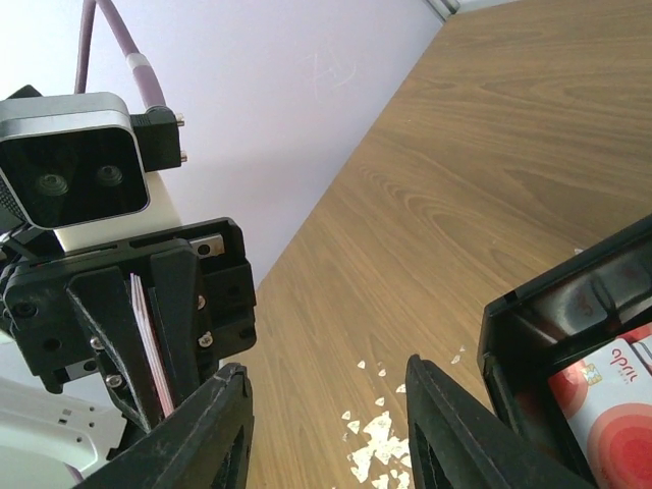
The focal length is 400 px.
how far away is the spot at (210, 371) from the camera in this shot Around 176 mm
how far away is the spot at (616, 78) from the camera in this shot Around 337 mm
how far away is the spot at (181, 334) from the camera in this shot Around 140 mm
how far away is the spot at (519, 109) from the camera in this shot Around 414 mm
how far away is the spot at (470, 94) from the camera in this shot Around 498 mm
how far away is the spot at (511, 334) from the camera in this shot Around 243 mm
